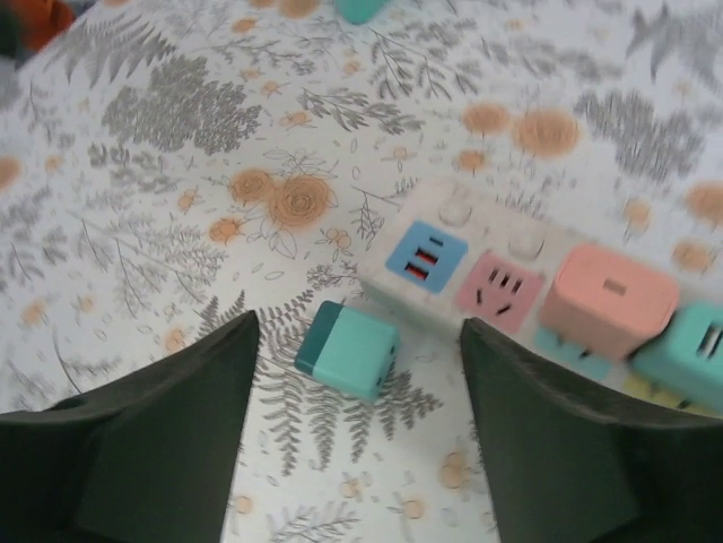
how far in front of the tool tip is the pink adapter at x=610, y=300, along the approach Approx. 2.0 cm.
In 3D, how far are the fingertips from the teal adapter at x=684, y=351? That's about 11.5 cm.
what is distance of the power strip at x=398, y=272 to the camera Looks like 23.9 cm.
How far does the vacant pink socket at x=498, y=291 lie from the point of view of this shot? The depth is 22.4 cm.
